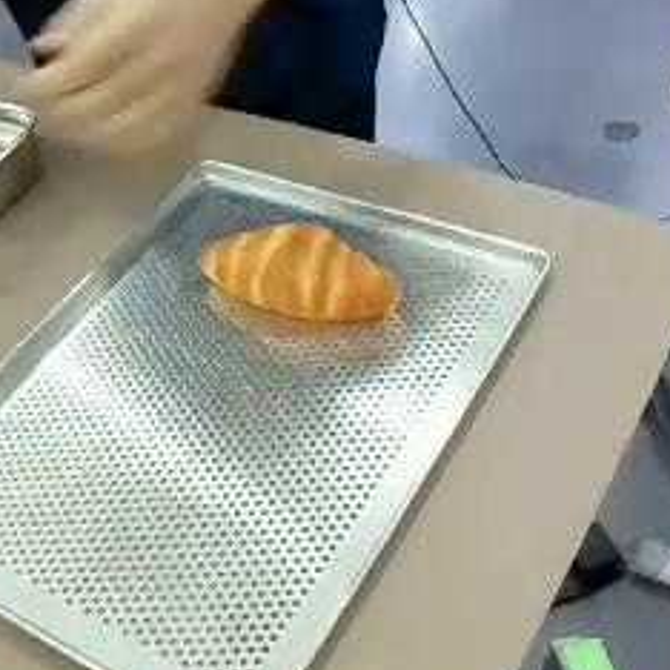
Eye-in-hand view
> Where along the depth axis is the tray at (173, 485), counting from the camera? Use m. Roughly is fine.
about 0.64 m
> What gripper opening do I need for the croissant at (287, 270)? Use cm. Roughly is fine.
about 6 cm
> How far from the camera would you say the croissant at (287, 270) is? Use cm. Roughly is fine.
about 70 cm
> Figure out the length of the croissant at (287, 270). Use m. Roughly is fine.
about 0.13 m
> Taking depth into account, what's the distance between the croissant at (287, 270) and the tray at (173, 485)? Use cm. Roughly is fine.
about 17 cm
